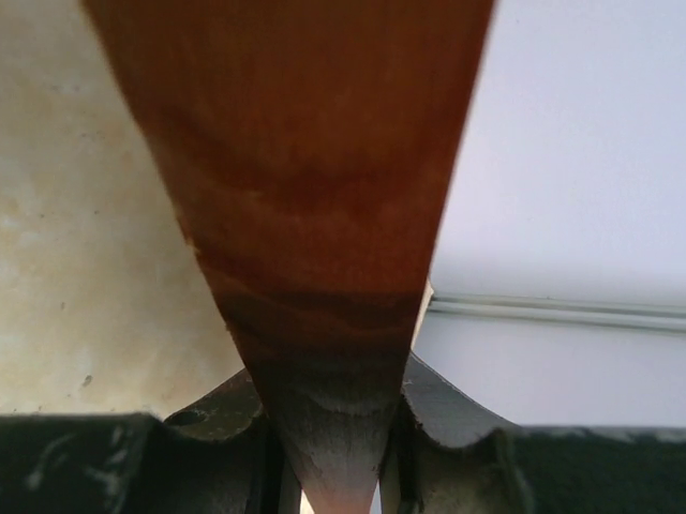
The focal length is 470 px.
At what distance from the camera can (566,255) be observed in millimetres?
605

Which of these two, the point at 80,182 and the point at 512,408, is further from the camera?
the point at 512,408

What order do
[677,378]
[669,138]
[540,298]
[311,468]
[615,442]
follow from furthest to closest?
[540,298] → [677,378] → [669,138] → [311,468] → [615,442]

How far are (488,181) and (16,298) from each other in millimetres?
497

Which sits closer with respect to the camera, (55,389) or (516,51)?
(55,389)

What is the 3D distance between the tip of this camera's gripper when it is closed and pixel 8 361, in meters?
0.174

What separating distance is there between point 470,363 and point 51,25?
61.1 cm

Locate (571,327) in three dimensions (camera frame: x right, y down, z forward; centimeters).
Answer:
(32.6, 10.0, 64.9)

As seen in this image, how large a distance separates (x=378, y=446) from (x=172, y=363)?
246mm

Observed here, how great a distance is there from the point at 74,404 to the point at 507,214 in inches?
20.32

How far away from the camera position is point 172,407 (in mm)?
304

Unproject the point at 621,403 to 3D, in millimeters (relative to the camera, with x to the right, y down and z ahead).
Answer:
(341, 179, 554)

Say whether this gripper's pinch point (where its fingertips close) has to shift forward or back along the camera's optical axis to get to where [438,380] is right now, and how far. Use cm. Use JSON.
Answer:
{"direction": "back", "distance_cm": 5.8}

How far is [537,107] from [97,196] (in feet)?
1.400

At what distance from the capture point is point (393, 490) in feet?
0.289

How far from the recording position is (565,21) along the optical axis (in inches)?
16.38

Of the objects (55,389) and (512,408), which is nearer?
(55,389)

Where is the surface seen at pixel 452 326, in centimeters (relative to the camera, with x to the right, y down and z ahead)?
(17.3, 10.9, 72.6)

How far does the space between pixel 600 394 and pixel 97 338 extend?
571mm

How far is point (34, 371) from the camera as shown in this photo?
0.230 meters

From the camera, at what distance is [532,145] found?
0.514 metres

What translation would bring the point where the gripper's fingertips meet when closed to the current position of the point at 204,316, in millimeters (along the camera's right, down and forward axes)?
(-96, 20, 175)

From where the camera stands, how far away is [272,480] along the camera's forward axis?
2.94 inches

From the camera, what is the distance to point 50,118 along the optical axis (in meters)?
0.231

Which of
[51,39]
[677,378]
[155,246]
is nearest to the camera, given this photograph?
[51,39]

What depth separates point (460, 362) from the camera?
0.676m

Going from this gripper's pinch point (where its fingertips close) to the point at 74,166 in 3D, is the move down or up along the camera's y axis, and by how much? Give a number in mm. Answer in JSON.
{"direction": "up", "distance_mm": 68}
